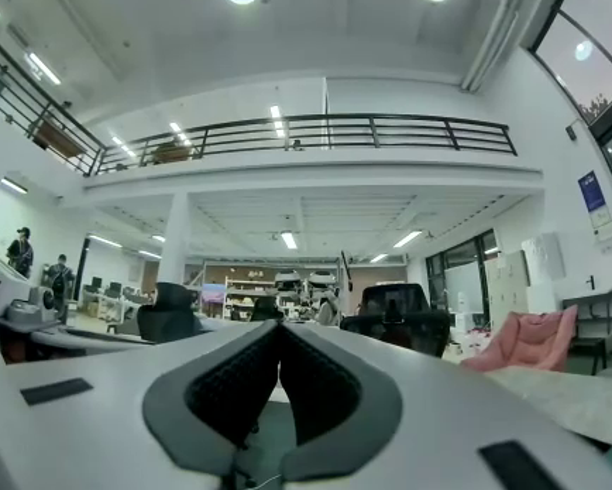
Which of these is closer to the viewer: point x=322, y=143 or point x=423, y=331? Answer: Point x=423, y=331 is nearer the lens.
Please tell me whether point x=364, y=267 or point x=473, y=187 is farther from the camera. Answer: Point x=364, y=267 is the farther one.
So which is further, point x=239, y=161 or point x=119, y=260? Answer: I'd go with point x=119, y=260.
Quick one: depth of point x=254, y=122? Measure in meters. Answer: Estimated at 2.78m.
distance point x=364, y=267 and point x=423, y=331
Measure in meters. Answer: It's about 5.91m.
